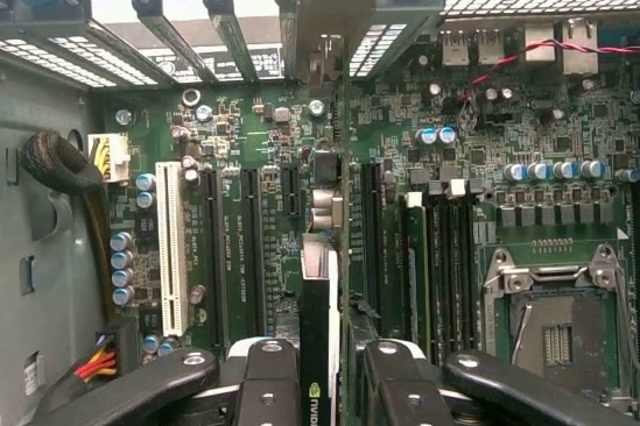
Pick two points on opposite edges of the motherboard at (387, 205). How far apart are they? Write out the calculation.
Real size ≈ 26.7 cm
Opposite edges: (130, 177), (634, 232)
Size in the image = √((634 − 130)² + (232 − 177)²) = 507 px
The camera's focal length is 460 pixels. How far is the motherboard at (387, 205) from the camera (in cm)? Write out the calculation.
Depth = focal length × real size ÷ size in the image = 460 × 26.7 ÷ 507 = 24.2 cm
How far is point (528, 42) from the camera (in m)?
0.21
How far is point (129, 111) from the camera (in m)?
0.24
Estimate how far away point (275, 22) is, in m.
0.14
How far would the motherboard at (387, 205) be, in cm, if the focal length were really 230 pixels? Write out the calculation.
Depth = focal length × real size ÷ size in the image = 230 × 26.7 ÷ 507 = 12.1 cm
